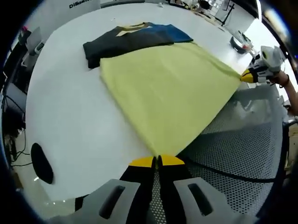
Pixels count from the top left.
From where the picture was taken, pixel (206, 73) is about 22.2 cm away.
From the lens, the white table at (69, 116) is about 14.9 cm away.
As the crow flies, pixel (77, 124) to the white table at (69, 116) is 2.8 cm.
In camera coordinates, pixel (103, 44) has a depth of 21.1 cm.
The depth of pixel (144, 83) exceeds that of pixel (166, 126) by 3.0 cm.
